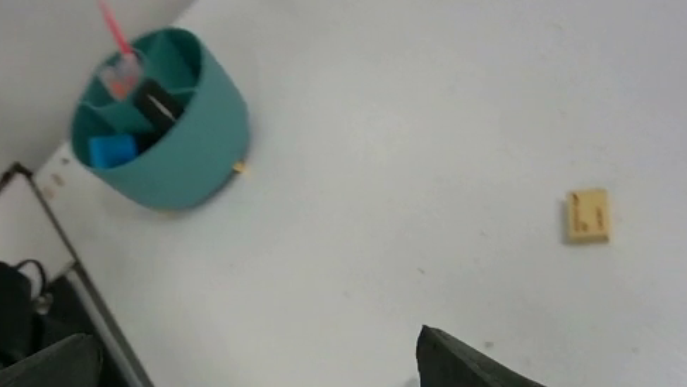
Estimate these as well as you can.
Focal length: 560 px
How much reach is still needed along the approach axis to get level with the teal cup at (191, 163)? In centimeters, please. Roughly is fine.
28 cm.

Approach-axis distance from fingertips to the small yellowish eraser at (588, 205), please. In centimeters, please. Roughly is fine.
17 cm.

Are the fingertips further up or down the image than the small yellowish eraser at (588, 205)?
Down.

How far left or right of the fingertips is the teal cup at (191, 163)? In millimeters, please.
Left by 64 mm.

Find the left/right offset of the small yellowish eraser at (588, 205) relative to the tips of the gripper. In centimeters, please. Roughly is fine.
Right by 20 cm.

